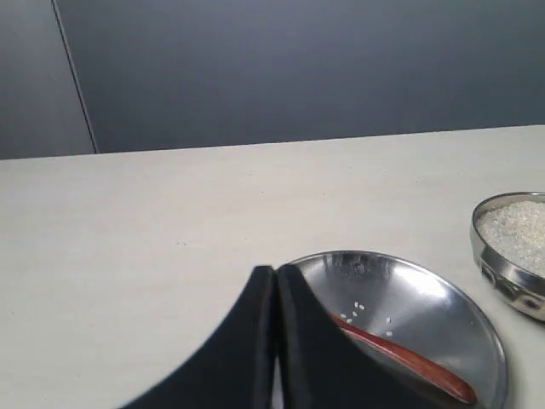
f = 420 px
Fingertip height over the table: 19 cm.
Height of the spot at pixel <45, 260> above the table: 0 cm.
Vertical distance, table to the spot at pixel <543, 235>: 5 cm.
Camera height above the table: 27 cm.
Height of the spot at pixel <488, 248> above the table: 6 cm.
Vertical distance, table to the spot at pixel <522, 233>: 5 cm.
